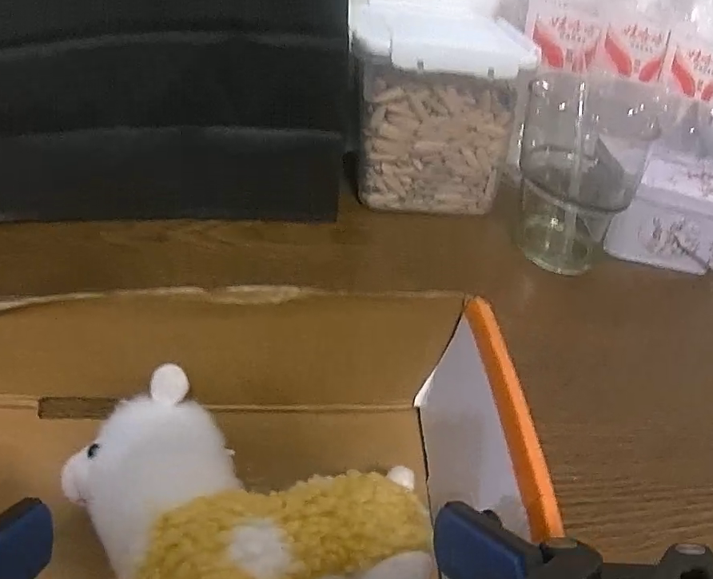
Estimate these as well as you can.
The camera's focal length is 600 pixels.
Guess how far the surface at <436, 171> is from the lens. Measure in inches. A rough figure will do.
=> 15
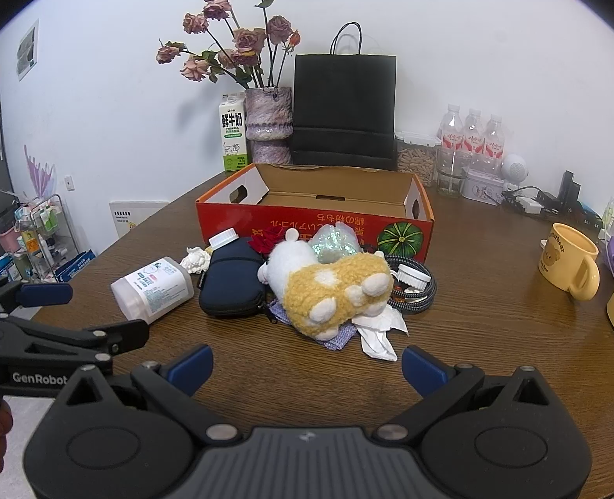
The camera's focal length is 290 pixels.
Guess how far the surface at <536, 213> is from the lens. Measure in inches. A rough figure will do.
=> 23
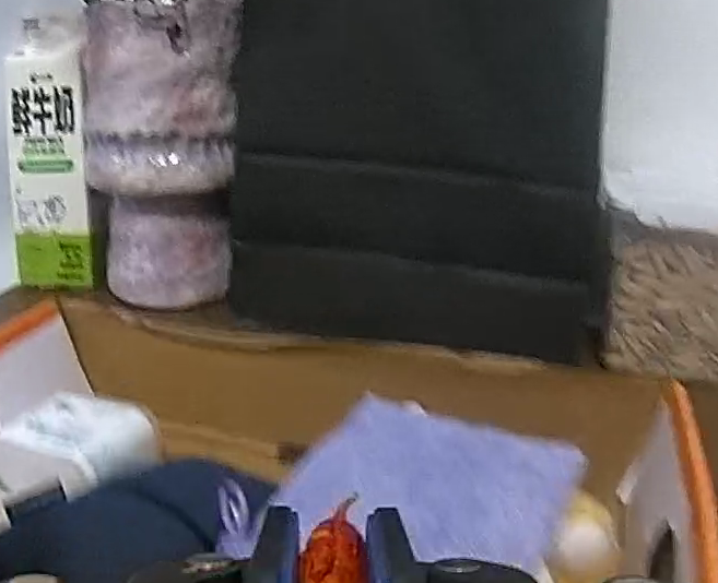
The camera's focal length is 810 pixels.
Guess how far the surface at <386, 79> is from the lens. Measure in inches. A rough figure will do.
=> 21
